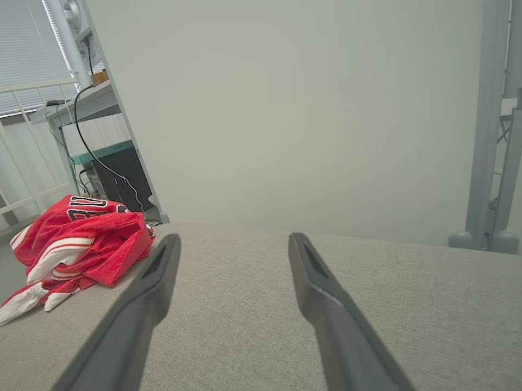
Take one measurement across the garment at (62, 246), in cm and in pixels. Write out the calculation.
Physical span ≈ 13.6 cm
Endpoints: (48, 209), (80, 290)
Apparent span = √((80 - 48)² + (290 - 209)²) = 87 px
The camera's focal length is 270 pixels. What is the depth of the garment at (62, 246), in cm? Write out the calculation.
Depth = focal length × physical span / apparent span = 270 × 13.6 / 87 = 42.2 cm
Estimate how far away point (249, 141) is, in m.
0.70
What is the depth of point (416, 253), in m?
0.30
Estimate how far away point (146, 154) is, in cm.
96.0
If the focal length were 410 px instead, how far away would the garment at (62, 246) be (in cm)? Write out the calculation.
Depth = focal length × physical span / apparent span = 410 × 13.6 / 87 = 64.1 cm
